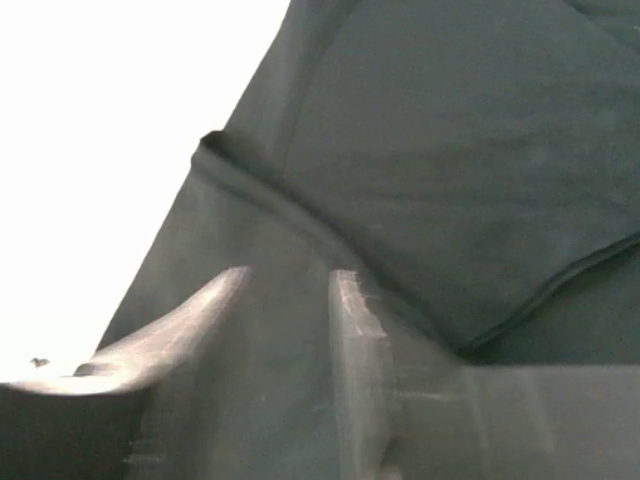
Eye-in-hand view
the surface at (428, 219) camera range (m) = 0.246
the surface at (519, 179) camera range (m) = 0.222
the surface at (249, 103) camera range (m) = 0.344
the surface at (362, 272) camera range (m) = 0.258
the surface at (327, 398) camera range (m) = 0.262
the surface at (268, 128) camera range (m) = 0.327
